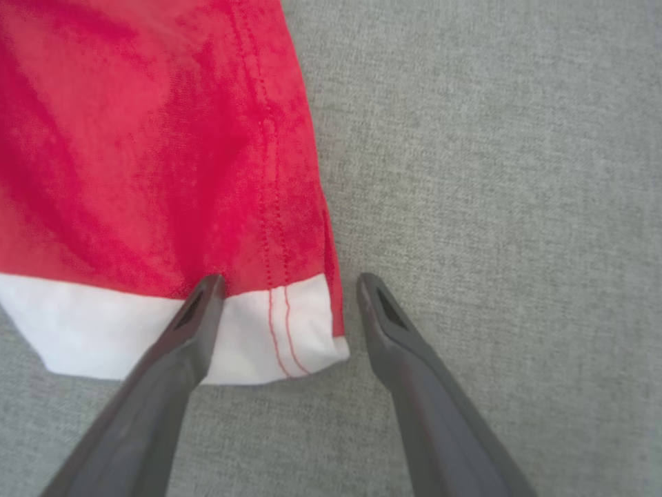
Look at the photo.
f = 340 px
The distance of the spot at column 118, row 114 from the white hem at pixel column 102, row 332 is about 6.7 centimetres.
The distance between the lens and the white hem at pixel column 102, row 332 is 9.2 centimetres.
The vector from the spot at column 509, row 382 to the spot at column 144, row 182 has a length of 12.2 centimetres.
